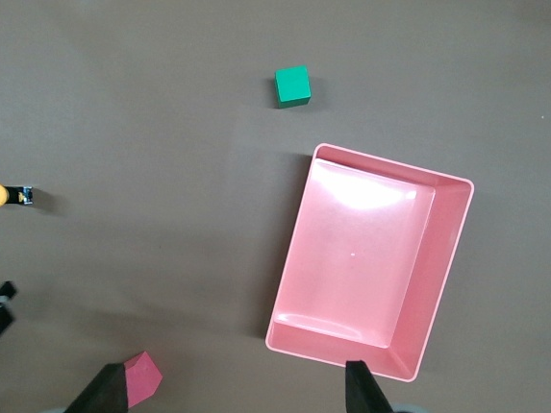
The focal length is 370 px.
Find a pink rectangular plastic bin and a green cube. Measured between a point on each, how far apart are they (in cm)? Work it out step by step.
Pink rectangular plastic bin: pixel (379, 225), depth ≈ 64.4 cm
Green cube: pixel (293, 93), depth ≈ 57.5 cm
Offset across the image ≈ 25.5 cm
Depth offset = 64.4 - 57.5 = 6.9 cm
Total distance = sqrt(offset across the image^2 + depth offset^2) = sqrt(25.5^2 + 6.9^2) = 26.4 cm
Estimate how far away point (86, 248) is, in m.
0.659
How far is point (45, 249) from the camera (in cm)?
66.1
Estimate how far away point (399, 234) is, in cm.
64.5
